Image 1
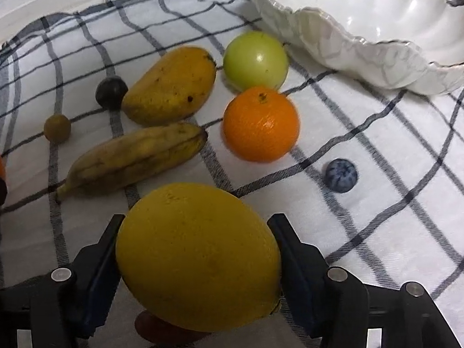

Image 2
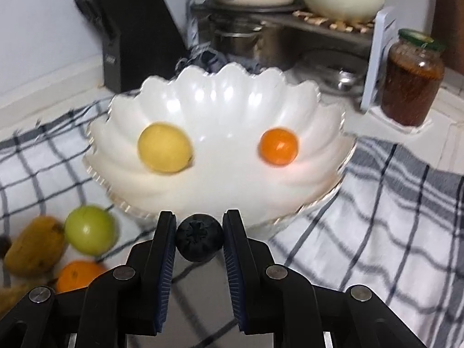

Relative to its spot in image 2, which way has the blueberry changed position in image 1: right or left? Right.
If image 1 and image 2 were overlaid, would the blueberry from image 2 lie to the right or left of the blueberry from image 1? Left.
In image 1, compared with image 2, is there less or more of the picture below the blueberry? More.
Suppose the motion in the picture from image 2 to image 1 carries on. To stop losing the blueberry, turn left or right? Right.
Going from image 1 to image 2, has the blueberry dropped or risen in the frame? Dropped.
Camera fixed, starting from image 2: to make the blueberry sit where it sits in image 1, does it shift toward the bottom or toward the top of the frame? Toward the top.
